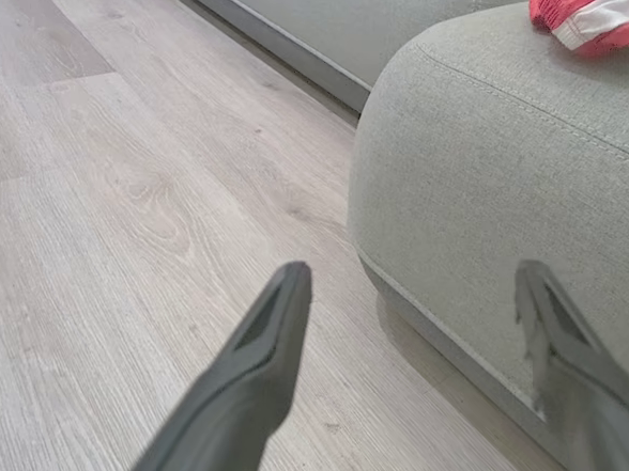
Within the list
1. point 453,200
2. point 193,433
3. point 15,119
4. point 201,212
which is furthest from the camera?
point 15,119

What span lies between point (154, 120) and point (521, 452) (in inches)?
32.35

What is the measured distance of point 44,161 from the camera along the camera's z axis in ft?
2.941

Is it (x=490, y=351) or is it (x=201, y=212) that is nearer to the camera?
(x=490, y=351)

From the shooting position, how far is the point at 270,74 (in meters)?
1.181

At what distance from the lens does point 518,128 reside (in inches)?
14.33

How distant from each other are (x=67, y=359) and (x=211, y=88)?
657 mm

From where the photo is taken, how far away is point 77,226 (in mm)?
778

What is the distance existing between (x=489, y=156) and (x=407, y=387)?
302 mm

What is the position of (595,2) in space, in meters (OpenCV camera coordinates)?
(0.196, -0.167, 0.331)

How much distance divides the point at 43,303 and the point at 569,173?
0.602m

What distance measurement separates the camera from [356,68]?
2.905ft

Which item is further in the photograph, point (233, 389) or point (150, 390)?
point (150, 390)

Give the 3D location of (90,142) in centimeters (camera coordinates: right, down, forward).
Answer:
(-36.3, -15.6, 94.4)

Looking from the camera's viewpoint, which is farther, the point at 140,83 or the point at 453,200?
the point at 140,83

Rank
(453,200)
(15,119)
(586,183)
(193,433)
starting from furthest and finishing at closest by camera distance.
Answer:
(15,119) → (453,200) → (586,183) → (193,433)

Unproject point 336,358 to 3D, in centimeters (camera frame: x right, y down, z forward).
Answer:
(2.5, 13.9, 60.7)

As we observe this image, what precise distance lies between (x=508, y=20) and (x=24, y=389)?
0.593m

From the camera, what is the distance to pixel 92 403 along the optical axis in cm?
57.4

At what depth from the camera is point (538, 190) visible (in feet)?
1.147

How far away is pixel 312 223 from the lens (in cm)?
78.8

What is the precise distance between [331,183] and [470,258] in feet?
1.543

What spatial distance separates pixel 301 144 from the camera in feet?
3.138
